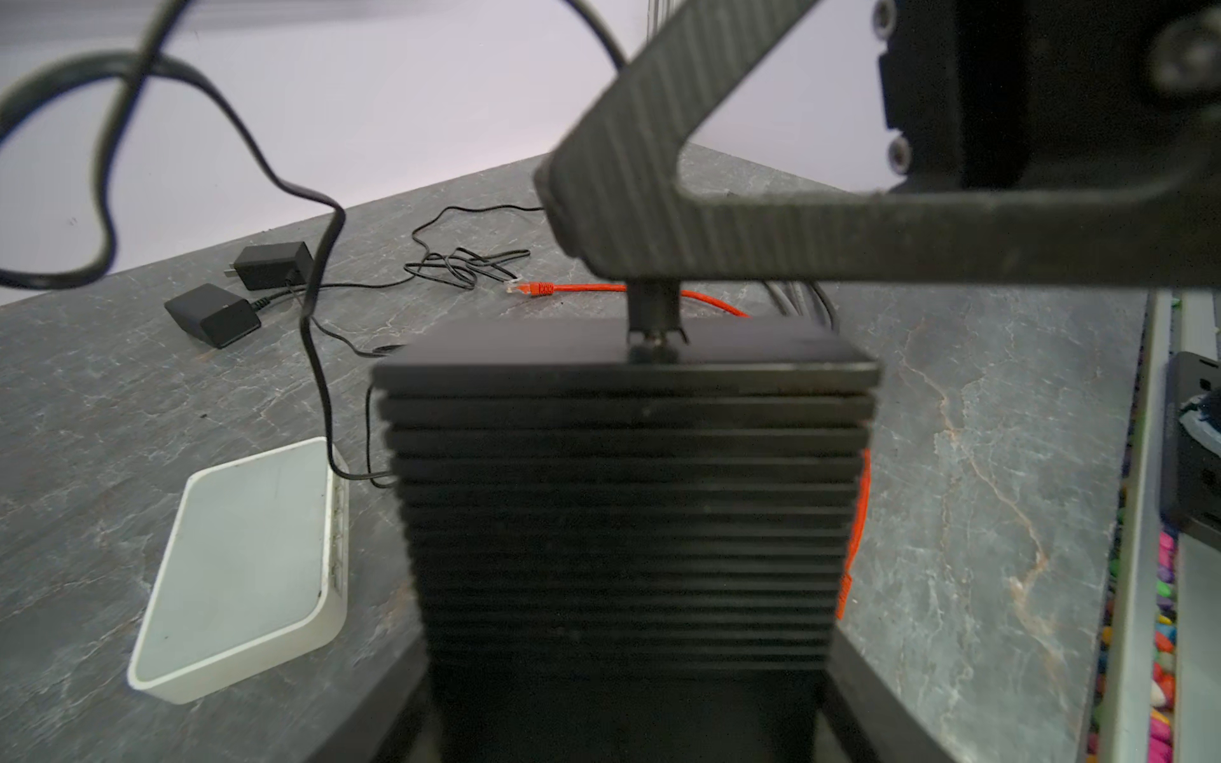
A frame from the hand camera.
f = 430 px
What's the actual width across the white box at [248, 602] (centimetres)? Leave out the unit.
8.9
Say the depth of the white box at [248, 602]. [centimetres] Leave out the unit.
18.5
